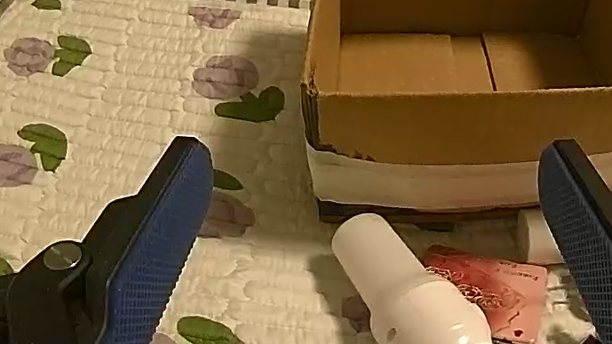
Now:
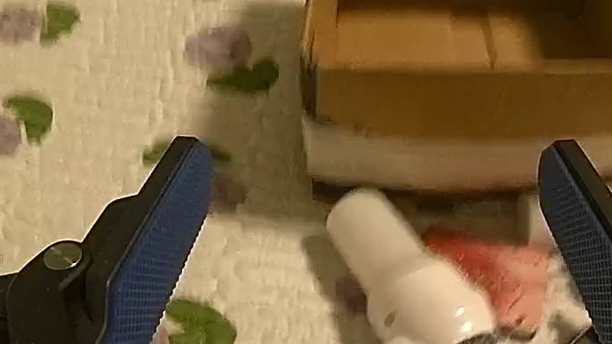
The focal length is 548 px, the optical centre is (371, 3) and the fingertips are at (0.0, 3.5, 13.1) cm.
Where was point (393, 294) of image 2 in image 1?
[395, 311]
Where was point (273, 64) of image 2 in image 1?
[278, 93]
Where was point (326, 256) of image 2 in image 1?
[331, 277]
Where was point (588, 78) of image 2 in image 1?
[584, 96]
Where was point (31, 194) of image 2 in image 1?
[48, 222]
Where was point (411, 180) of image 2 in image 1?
[413, 202]
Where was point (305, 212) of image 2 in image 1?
[311, 235]
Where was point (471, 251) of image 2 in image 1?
[470, 268]
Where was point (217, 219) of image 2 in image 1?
[225, 240]
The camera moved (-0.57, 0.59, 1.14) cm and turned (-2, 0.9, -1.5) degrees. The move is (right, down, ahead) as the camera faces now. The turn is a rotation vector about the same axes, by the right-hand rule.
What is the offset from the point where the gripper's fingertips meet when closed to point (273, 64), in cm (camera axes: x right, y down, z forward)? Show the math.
In image 1: (278, 93)
Lens distortion: small
Corrected for the turn = (278, 93) rotated by (2, -0.9, 1.5) degrees = (268, 71)
Shift in y = 71 - 64 = 7 px, too small to triangulate
Depth ≈ 36.7 cm
Right of the camera = (x - centre x) × depth / focal length = (273 - 371) × 36.7 / 548 = -6.6 cm
Down from the camera = (y - centre y) × depth / focal length = (64 - 3) × 36.7 / 548 = 4.1 cm
From the fingertips = (right, down, depth) - fingertips = (-6.6, 4.1, 36.7) - (0.0, 3.5, 13.1) = (-6.6, 0.6, 23.6) cm
If I closed now, would that point be between the fingertips? no
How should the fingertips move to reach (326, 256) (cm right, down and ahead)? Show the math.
In image 1: (331, 277)
Lens distortion: noticeable, but triangulation still works here
Corrected for the turn = (331, 277) rotated by (2, -0.9, 1.5) degrees = (316, 253)
Shift in x = 316 - 326 = -10 px
Pixels from centre = 316 - 371 = -55 px
Depth = (focal length × move right - pixels from centre × move ahead) / shift = (548 × (-0.57) - (-55) × 1.14) / (-10) = (-312.36 - (-62.7)) / (-10) = -249.66 / (-10) = 25.0 cm
Right of the camera ≈ -2.2 cm
Down from the camera ≈ 12.4 cm
From the fingertips = (right, down, depth) - fingertips = (-2.2, 12.4, 25.0) - (0.0, 3.5, 13.1) = (-2.2, 8.9, 11.9) cm
If I closed now, would that point be between the fingertips? no
